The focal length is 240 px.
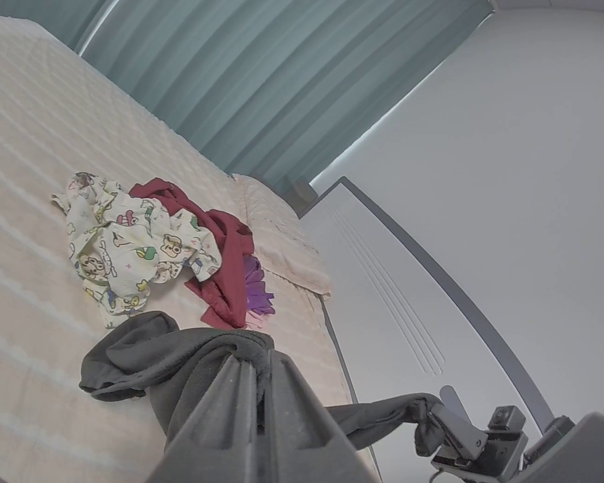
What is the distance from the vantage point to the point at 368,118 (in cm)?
157.9

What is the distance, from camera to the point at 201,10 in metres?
0.946

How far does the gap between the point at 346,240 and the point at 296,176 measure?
81.6cm

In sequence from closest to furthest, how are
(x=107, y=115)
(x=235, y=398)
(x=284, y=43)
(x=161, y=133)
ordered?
(x=235, y=398) → (x=107, y=115) → (x=161, y=133) → (x=284, y=43)

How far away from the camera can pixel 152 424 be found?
23.5cm

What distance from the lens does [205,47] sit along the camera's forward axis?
3.537 ft

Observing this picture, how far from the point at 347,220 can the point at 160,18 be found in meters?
1.581

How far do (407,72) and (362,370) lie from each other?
1825 mm

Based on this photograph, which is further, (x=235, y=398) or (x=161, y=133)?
(x=161, y=133)

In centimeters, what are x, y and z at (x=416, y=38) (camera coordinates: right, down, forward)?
(86.1, -137.8, 130.0)

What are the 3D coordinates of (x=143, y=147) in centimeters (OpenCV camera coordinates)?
(-54.8, -33.3, 68.8)

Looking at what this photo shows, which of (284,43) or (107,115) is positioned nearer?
(107,115)

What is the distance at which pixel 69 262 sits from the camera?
0.875ft

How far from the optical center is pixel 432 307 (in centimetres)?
68.3

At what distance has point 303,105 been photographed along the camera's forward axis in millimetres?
1437

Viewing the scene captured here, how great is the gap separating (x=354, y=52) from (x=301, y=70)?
0.387 m

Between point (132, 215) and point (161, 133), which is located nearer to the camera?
point (132, 215)

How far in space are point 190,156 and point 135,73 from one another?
794 mm

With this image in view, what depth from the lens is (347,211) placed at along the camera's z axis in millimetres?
1216

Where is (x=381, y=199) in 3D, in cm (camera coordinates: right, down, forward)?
(38.5, -19.8, 113.7)

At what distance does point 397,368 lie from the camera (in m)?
0.640

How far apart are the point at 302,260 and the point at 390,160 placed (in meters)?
0.773

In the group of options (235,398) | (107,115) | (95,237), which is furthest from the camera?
(107,115)
